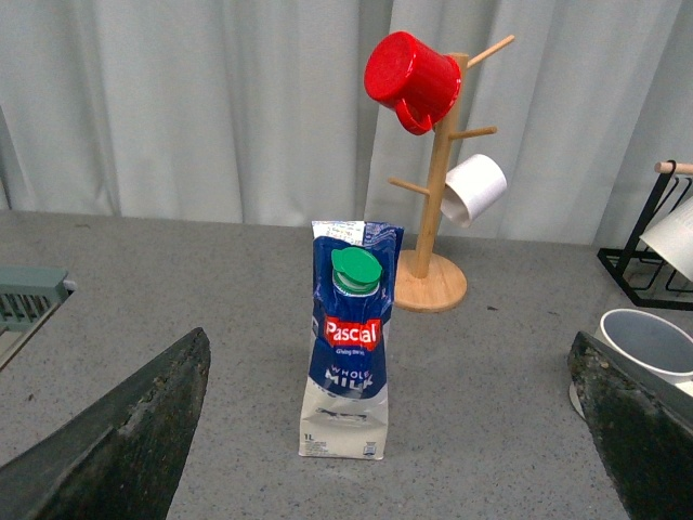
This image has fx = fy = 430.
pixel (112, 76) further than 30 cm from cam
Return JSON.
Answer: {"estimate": true}
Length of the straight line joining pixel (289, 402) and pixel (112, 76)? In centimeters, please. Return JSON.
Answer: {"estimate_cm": 50.9}
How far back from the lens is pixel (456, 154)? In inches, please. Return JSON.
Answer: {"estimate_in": 24.7}
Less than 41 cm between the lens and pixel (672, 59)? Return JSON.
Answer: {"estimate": false}
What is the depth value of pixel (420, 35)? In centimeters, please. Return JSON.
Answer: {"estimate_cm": 55.0}
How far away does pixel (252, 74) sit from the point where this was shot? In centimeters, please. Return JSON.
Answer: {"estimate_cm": 60.0}
